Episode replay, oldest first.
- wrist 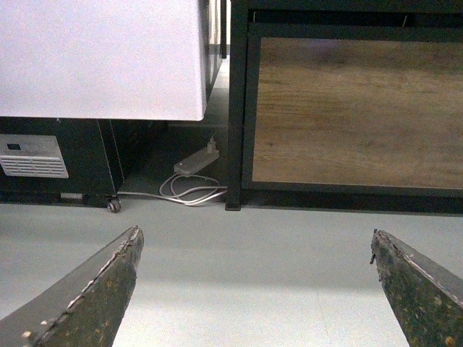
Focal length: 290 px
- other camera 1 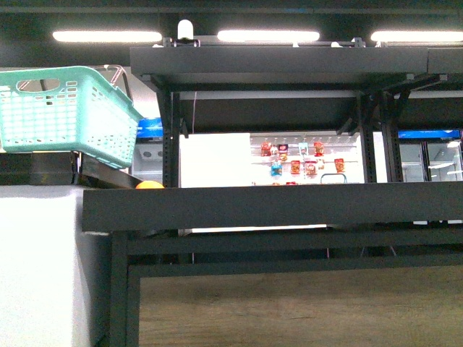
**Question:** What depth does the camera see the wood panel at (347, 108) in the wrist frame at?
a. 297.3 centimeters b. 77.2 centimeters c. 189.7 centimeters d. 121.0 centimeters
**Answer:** b

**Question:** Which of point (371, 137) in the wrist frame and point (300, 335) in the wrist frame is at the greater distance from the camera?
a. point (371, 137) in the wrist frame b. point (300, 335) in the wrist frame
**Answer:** a

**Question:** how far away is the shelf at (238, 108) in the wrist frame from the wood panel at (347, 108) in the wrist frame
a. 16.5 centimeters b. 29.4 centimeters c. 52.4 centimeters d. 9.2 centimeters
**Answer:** b

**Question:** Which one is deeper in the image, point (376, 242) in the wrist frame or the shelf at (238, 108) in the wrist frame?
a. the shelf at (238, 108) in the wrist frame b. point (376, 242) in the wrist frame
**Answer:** a

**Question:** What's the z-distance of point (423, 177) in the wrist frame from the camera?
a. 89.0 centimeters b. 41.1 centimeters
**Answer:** a

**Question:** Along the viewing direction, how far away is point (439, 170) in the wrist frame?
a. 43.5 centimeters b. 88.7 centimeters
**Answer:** b

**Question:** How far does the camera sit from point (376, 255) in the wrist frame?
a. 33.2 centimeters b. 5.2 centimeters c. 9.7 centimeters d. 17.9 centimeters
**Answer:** c

